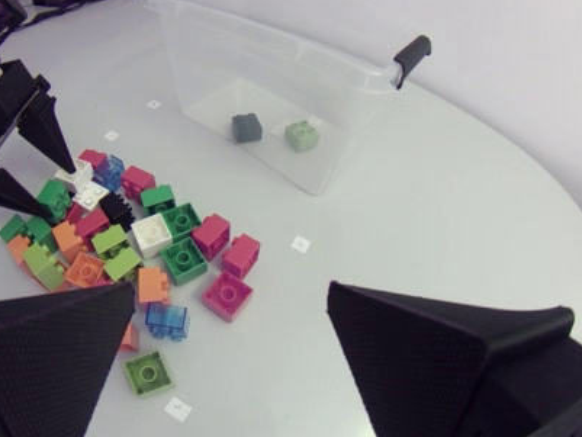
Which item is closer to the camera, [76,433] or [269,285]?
[76,433]

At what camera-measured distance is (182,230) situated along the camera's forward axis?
0.984ft

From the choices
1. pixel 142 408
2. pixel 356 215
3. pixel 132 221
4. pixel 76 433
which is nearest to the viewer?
pixel 76 433

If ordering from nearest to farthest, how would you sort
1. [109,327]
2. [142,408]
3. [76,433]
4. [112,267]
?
1. [76,433]
2. [109,327]
3. [142,408]
4. [112,267]

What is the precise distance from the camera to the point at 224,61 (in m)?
0.298

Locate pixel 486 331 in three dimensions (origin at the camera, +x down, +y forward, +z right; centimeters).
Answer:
(2.0, 4.8, 3.5)

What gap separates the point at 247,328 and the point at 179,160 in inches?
8.46

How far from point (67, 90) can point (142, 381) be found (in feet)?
1.560

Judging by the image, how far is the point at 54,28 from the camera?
1.891 feet

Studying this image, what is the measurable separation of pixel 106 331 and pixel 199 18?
0.929ft

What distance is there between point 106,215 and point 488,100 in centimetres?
67.5

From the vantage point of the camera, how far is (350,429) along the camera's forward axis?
0.782 ft

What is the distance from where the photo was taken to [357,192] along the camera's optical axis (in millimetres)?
390

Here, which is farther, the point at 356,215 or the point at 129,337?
the point at 356,215

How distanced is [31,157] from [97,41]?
14.27 inches

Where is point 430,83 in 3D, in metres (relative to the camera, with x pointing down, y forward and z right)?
(-0.264, 0.587, 0.291)

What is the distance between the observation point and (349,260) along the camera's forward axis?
0.334 meters

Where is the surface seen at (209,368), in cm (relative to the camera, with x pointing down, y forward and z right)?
(12.6, 25.0, -6.4)

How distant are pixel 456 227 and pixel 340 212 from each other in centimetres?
16.2

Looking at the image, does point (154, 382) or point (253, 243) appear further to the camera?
point (253, 243)

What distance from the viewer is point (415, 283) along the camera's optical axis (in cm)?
33.2

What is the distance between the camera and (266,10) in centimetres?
39.7

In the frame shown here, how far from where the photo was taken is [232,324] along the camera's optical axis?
10.85 inches
